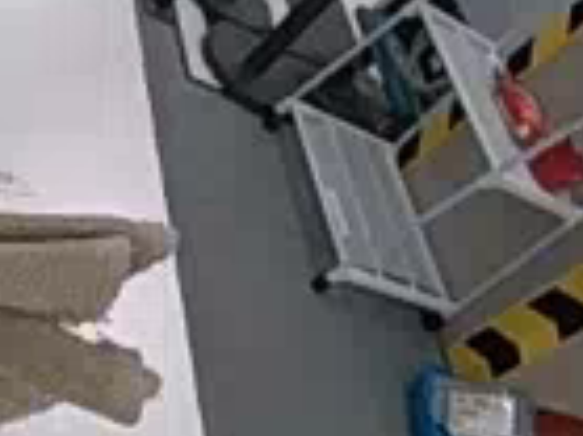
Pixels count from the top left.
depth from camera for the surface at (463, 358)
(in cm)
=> That's 231.4 cm.
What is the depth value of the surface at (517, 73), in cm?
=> Looks like 244.2 cm.
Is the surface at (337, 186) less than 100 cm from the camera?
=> No
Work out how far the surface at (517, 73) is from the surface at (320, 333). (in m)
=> Straight line: 0.893 m.
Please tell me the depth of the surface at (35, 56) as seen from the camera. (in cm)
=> 54.6 cm, roughly.
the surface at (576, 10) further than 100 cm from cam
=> Yes
